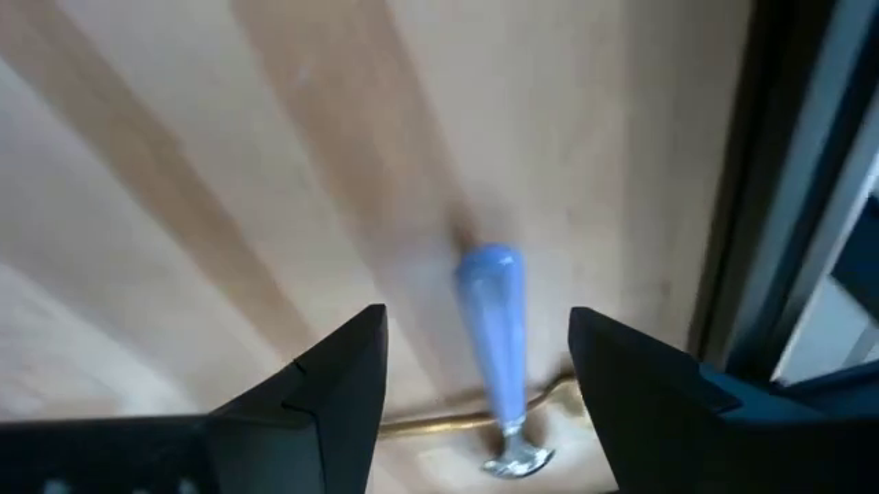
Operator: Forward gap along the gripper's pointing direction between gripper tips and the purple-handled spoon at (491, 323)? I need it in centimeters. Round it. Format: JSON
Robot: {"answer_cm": 3}
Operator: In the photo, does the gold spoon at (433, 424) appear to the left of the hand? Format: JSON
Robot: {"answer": true}
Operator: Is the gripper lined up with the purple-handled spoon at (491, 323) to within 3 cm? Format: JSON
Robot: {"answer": true}
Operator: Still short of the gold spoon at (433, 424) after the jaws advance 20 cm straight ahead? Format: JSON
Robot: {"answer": false}
